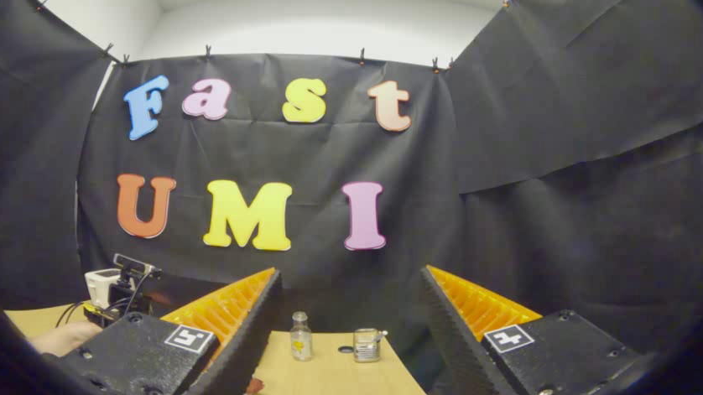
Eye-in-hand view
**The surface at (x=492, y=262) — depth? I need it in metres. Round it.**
roughly 0.88 metres

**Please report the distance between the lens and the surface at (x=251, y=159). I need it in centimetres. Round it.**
roughly 107 centimetres

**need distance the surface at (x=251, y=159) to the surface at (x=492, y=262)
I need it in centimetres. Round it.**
roughly 106 centimetres

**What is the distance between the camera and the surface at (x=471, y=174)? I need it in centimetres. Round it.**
roughly 105 centimetres

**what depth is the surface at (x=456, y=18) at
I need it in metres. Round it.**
roughly 1.84 metres

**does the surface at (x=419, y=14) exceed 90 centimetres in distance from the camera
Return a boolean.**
true

